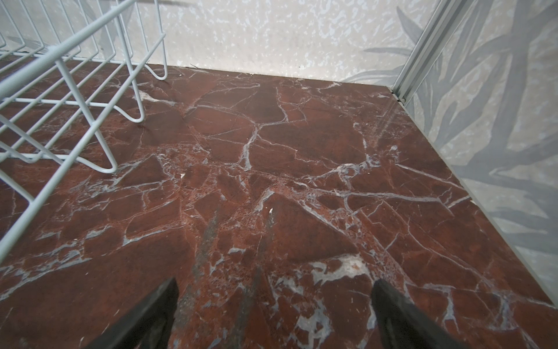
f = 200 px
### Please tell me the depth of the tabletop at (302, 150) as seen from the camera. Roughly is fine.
approx. 10 inches

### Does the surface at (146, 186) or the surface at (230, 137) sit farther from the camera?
the surface at (230, 137)

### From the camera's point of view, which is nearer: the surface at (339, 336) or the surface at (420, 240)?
the surface at (339, 336)

